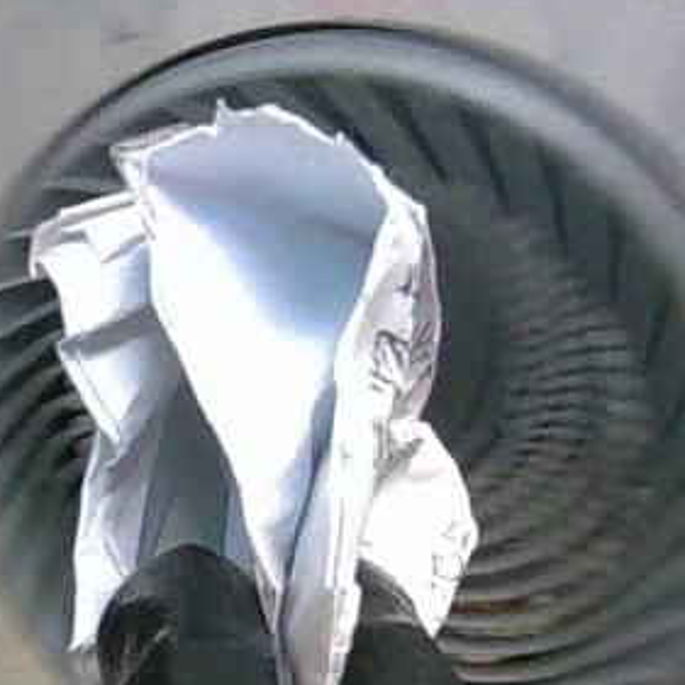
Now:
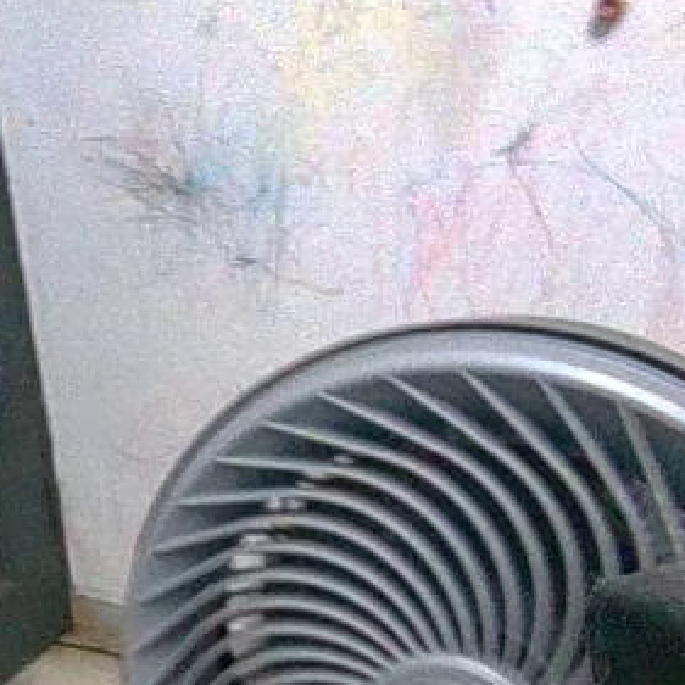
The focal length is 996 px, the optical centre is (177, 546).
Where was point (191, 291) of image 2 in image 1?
[61, 67]
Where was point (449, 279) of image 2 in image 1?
hidden
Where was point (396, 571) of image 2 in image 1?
hidden
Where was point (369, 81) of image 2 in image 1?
out of view
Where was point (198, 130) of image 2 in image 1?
out of view
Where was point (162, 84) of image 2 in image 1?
out of view
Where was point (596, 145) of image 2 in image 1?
out of view
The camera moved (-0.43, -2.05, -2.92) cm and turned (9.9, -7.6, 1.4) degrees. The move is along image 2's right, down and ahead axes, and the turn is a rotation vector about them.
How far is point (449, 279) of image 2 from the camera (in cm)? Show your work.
Same point in image 1: hidden, so can't triangulate
Depth ≈ 104.9 cm
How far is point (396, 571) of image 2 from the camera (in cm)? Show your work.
Same point in image 1: hidden, so can't triangulate
Depth ≈ 31.5 cm
